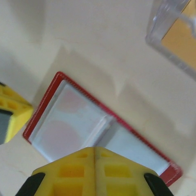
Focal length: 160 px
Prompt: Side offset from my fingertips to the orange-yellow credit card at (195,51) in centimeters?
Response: right: 7.5

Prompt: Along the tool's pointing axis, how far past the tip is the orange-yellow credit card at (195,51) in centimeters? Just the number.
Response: 5.4

